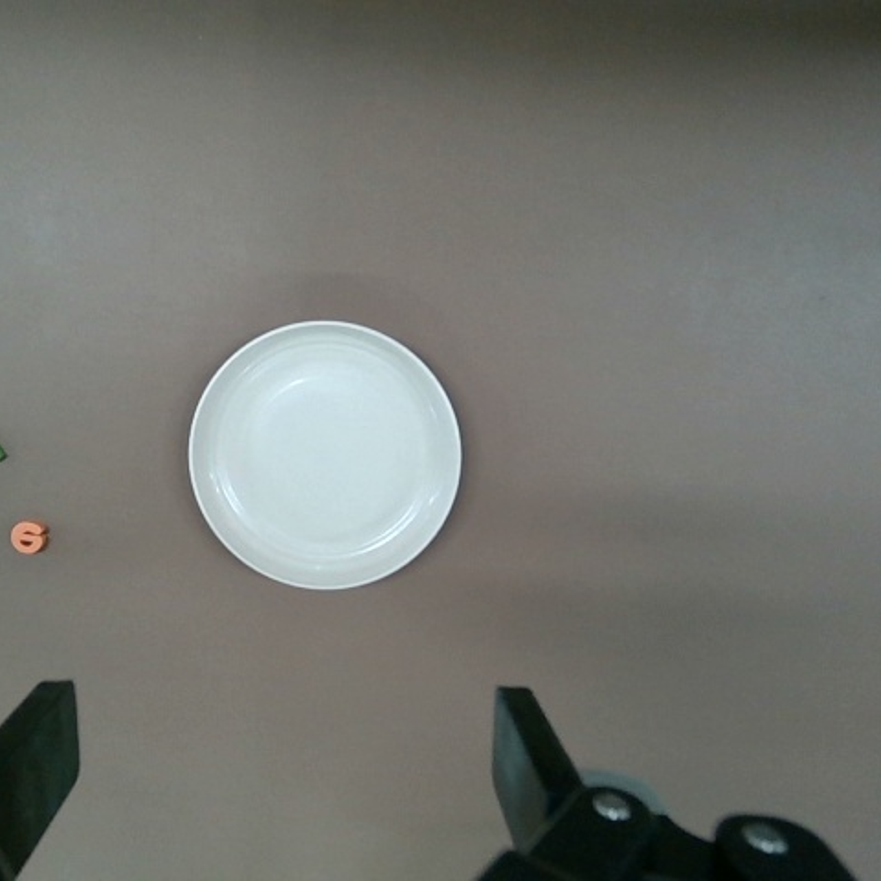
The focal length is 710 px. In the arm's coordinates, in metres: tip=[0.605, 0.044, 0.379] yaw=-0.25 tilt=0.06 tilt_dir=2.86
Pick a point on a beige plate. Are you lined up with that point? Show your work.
Beige plate: at (323, 456)
Spot straight below the gripper: (347, 465)
Gap right in the image ≈ -0.018 m
Gap up in the image ≈ 0.008 m
Image right, in the arm's axes = (cos(yaw), sin(yaw)) = (cos(-0.25), sin(-0.25)) = (0.969, -0.247)
Image up, in the arm's axes = (-sin(yaw), cos(yaw)) = (0.247, 0.969)
Move = gap right * image right + gap up * image up = -0.018 * (0.969, -0.247) + 0.008 * (0.247, 0.969) = (-0.015, 0.012) m
Goal = tip + move = (0.605, 0.044) + (-0.015, 0.012) = (0.590, 0.056) m
Distance to move = sqrt((-0.015)^2 + 0.012^2) = 0.019 m
Lined up (within 0.02 m)? 0.019 < 0.02, so yes
